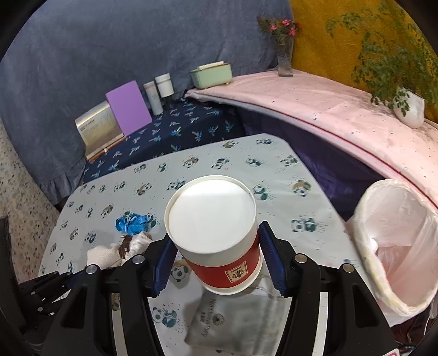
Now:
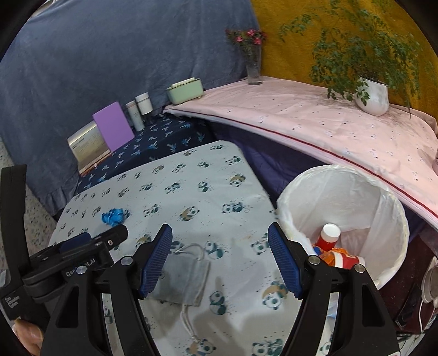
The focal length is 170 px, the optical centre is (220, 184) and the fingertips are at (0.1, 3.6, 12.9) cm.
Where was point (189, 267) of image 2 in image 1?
[261, 310]
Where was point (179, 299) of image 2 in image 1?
[249, 350]
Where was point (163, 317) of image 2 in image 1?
out of view
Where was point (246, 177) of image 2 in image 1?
[311, 185]
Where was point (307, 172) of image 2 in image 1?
[374, 186]
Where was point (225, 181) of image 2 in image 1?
[288, 188]
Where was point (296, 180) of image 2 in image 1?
[366, 195]
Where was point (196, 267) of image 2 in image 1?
[272, 310]
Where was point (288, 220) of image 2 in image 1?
[369, 245]
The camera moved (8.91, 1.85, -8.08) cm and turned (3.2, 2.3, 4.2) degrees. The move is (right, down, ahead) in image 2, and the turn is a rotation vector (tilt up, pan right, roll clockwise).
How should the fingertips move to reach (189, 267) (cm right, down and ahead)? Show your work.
In image 1: (261, 310)
Lens distortion: too large to triangulate
Depth ≈ 22.0 cm
Right of the camera ≈ -4.4 cm
Down from the camera ≈ 11.9 cm
From the fingertips = (right, down, depth) - fingertips = (-4.4, 11.9, 22.0) - (0.1, 3.6, 12.9) = (-4.5, 8.3, 9.1) cm
Between the fingers? no
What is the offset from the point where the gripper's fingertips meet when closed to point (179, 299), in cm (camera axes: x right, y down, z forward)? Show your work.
In image 1: (249, 350)
Lens distortion: too large to triangulate
Depth ≈ 18.5 cm
Right of the camera ≈ -5.5 cm
Down from the camera ≈ 15.4 cm
From the fingertips = (right, down, depth) - fingertips = (-5.5, 15.4, 18.5) - (0.1, 3.6, 12.9) = (-5.6, 11.8, 5.6) cm
Between the fingers? no
